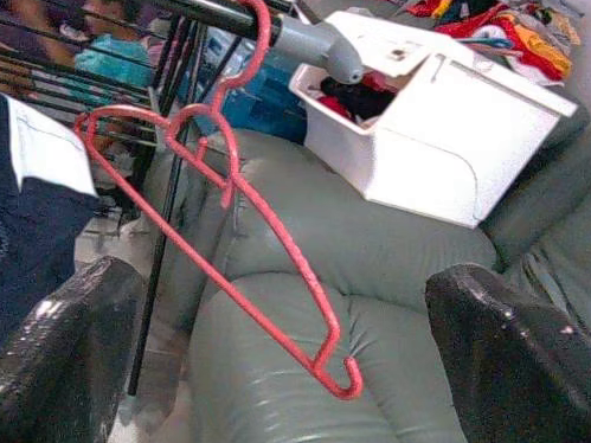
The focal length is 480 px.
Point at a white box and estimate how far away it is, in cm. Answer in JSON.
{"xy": [436, 123], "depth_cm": 82.9}
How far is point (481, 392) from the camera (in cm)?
8.2
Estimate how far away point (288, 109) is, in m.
1.038
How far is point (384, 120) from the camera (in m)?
0.805
